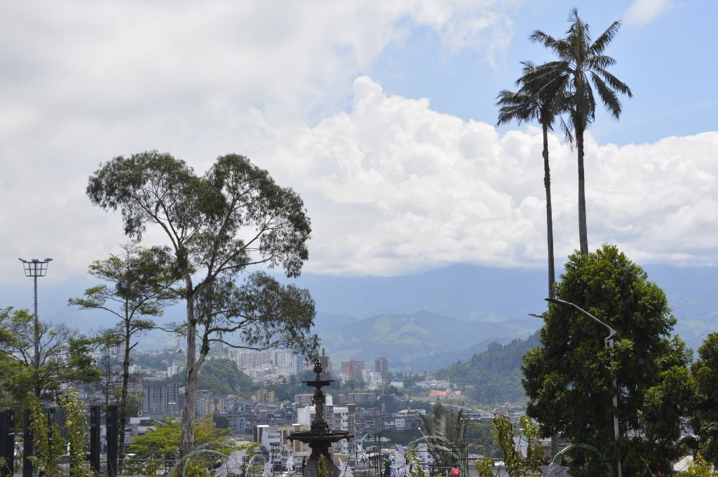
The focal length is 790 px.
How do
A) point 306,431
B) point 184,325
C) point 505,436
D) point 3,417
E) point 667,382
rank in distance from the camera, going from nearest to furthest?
point 505,436, point 667,382, point 306,431, point 3,417, point 184,325

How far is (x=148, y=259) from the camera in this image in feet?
128

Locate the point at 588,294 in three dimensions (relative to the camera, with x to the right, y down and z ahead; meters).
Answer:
(6.70, 1.63, 22.98)

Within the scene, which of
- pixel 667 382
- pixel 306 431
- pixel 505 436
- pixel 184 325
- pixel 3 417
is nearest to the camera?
pixel 505 436

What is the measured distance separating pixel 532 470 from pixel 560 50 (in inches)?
1130

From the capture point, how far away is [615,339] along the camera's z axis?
21.9 m

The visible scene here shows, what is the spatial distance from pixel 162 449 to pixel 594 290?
29448 millimetres

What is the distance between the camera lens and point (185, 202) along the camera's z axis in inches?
1480

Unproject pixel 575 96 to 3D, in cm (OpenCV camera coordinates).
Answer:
(932, -612, 3392)

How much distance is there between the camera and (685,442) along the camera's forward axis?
20597mm

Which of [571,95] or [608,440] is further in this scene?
[571,95]

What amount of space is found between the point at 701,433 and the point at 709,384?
1.37 m

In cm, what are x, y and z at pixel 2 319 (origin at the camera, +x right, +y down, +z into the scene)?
(-2108, 479, 4708)

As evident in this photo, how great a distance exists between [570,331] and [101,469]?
969 inches

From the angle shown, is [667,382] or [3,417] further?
[3,417]

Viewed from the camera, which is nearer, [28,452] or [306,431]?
[306,431]

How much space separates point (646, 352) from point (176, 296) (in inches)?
1017

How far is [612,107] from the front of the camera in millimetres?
34456

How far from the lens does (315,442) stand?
2802 centimetres

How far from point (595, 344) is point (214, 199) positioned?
20894 mm

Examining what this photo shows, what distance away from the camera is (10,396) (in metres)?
45.1

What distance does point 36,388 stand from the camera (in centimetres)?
4447

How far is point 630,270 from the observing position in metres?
23.0
